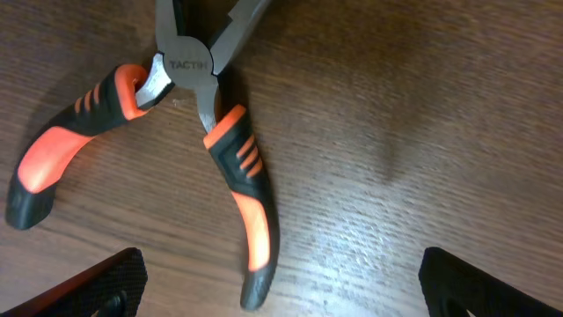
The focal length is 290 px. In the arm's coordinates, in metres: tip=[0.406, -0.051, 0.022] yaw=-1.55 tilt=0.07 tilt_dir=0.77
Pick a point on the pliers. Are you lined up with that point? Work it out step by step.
Pliers: pixel (190, 62)
Going straight down, the gripper lands at: (281, 222)
Error right in the image ≈ -0.030 m
Error up in the image ≈ 0.063 m
Image right, in the arm's axes = (cos(yaw), sin(yaw)) = (cos(-1.55), sin(-1.55)) = (0.021, -1.000)
Image up, in the arm's axes = (-sin(yaw), cos(yaw)) = (1.000, 0.021)
Move = error right * image right + error up * image up = -0.030 * (0.021, -1.000) + 0.063 * (1.000, 0.021) = (0.062, 0.031) m
Goal = tip + move = (0.406, -0.051) + (0.062, 0.031) = (0.468, -0.020) m
Distance to move = sqrt(0.062^2 + 0.031^2) = 0.069 m
Lined up (within 0.02 m)? 0.069 >= 0.02, so no
